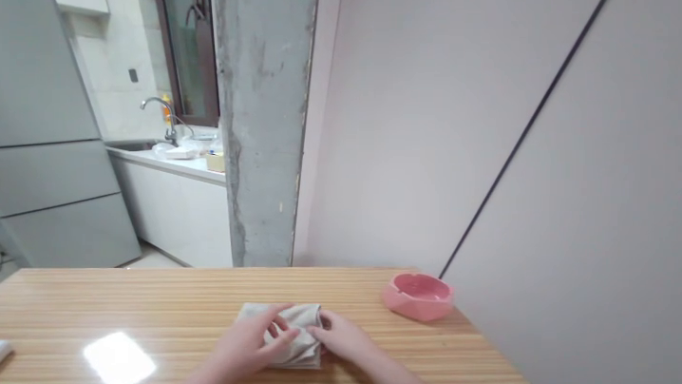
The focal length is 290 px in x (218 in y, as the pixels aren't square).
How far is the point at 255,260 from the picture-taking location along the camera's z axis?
3.042 ft

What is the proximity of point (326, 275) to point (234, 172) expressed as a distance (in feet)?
1.531

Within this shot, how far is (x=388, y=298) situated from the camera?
50.8cm

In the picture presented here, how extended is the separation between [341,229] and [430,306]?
1.070 ft

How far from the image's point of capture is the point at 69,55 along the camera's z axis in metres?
1.101

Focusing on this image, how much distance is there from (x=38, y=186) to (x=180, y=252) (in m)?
0.804

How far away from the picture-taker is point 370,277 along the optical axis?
0.601 metres

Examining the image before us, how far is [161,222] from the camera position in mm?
1454

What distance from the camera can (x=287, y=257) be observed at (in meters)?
0.818

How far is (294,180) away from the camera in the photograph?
0.718 m

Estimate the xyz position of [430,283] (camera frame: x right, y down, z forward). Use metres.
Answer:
(0.160, 0.218, 0.551)

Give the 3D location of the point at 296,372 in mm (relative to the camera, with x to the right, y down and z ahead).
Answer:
(-51, 314, 333)

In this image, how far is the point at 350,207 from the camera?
73.5 centimetres

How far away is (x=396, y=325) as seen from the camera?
0.473 m

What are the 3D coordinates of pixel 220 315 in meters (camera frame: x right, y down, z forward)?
(-0.206, 0.285, 0.446)
